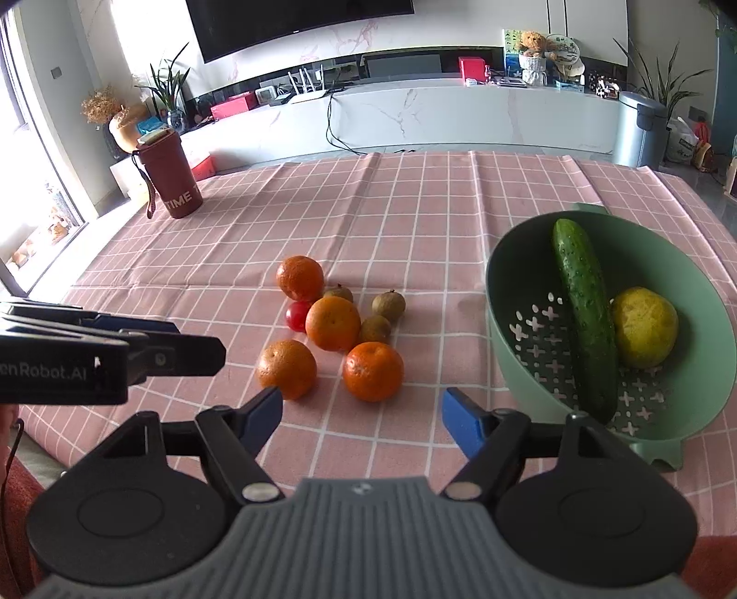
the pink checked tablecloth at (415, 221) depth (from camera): 401 millimeters
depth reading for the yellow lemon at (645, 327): 183 millimeters
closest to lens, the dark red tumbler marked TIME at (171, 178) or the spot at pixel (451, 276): The spot at pixel (451, 276)
